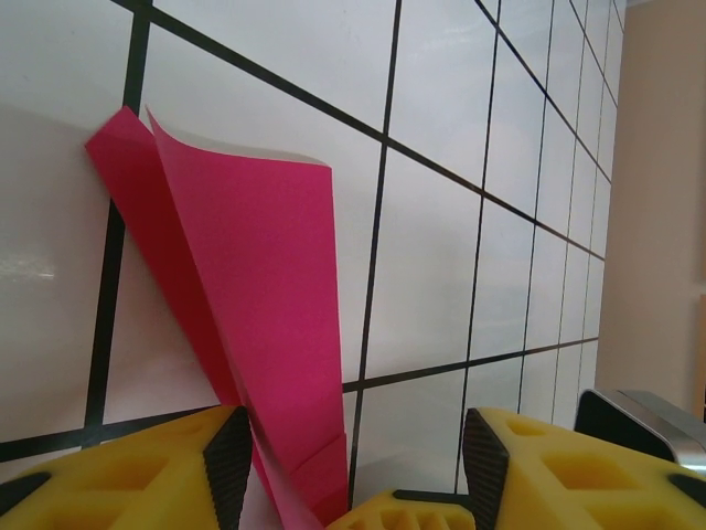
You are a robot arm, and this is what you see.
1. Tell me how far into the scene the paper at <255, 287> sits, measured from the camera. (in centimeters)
Roughly 13 cm.
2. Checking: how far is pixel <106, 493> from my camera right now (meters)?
It's roughly 0.06 m from the lens.
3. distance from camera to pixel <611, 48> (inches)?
It's roughly 20 in from the lens.
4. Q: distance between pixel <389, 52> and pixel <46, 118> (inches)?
roughly 5 in
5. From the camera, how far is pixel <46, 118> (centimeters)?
It's roughly 9 cm from the lens.
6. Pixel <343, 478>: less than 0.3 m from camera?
Yep.
